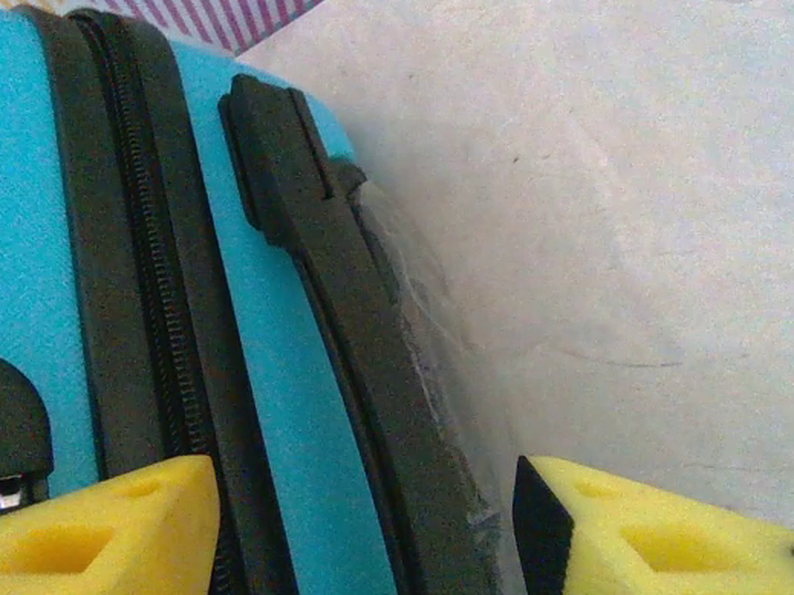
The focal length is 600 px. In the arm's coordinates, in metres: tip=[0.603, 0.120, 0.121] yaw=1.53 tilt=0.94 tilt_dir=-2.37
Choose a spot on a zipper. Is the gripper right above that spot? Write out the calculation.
Zipper: at (184, 406)
Going straight down, the gripper lands at: (624, 420)
Error right in the picture ≈ -0.043 m
Error up in the picture ≈ 0.009 m
Picture right, in the arm's axes = (cos(yaw), sin(yaw)) = (cos(1.53), sin(1.53)) = (0.041, 0.999)
Picture up, in the arm's axes = (-sin(yaw), cos(yaw)) = (-0.999, 0.041)
Move = error right × picture right + error up × picture up = -0.043 × (0.041, 0.999) + 0.009 × (-0.999, 0.041) = (-0.011, -0.043) m
Target = tip + move = (0.603, 0.120) + (-0.011, -0.043) = (0.592, 0.077) m
Distance to move = √((-0.011)² + (-0.043)²) = 0.044 m
Lined up (within 0.02 m)? 0.044 ≥ 0.02, so no
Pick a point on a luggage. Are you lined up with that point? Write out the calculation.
Luggage: at (115, 213)
Going straight down, the gripper lands at: (624, 420)
Error right in the picture ≈ -0.061 m
Error up in the picture ≈ 0.051 m
Picture right, in the arm's axes = (cos(yaw), sin(yaw)) = (cos(1.53), sin(1.53)) = (0.041, 0.999)
Picture up, in the arm's axes = (-sin(yaw), cos(yaw)) = (-0.999, 0.041)
Move = error right × picture right + error up × picture up = -0.061 × (0.041, 0.999) + 0.051 × (-0.999, 0.041) = (-0.053, -0.059) m
Target = tip + move = (0.603, 0.120) + (-0.053, -0.059) = (0.550, 0.061) m
Distance to move = √((-0.053)² + (-0.059)²) = 0.079 m
Lined up (within 0.02 m)? 0.079 ≥ 0.02, so no
